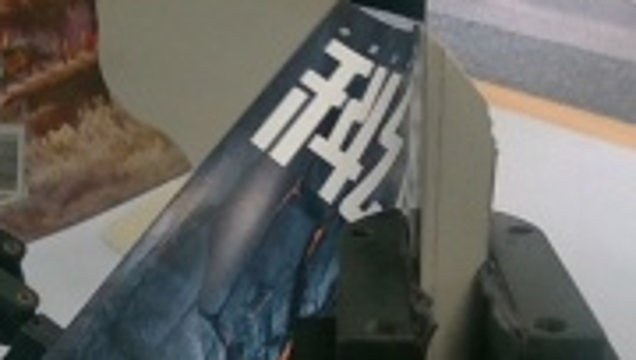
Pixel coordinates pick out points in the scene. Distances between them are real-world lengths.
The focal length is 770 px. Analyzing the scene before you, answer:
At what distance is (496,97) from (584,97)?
1.21 metres

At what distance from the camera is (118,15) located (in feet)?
1.02

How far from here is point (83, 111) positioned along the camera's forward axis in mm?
443

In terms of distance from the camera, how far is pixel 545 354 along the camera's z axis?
74 mm

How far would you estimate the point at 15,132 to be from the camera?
17.00 inches

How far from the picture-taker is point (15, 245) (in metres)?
0.28

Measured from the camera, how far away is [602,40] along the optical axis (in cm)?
181.4

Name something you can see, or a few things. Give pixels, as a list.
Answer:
- magazine (220, 284)

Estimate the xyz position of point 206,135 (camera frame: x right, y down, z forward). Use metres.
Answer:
(-0.049, -0.019, 0.354)

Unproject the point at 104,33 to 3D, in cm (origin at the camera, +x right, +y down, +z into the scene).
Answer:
(-8.3, -5.7, 31.2)

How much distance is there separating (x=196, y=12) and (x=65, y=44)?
0.425 ft

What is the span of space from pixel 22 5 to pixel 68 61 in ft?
0.12

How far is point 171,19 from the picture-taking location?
0.33m

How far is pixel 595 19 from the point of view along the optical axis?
1874mm
